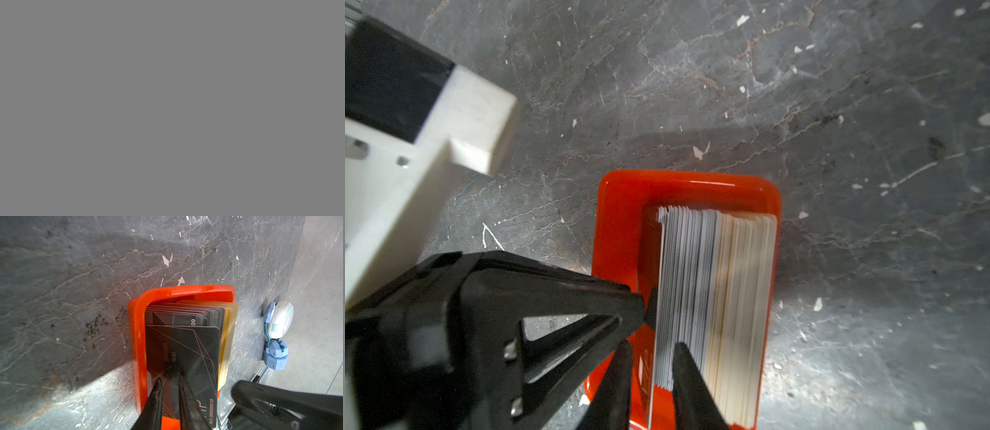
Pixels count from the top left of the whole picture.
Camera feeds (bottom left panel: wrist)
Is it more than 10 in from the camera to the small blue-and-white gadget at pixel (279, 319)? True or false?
True.
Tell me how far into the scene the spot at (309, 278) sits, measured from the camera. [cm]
41.1 cm.
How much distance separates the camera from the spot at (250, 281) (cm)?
21.8 cm.
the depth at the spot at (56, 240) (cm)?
6.3 cm.
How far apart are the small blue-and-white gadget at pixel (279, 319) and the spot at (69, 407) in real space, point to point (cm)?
44.0 cm.
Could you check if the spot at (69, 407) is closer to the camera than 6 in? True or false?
True.
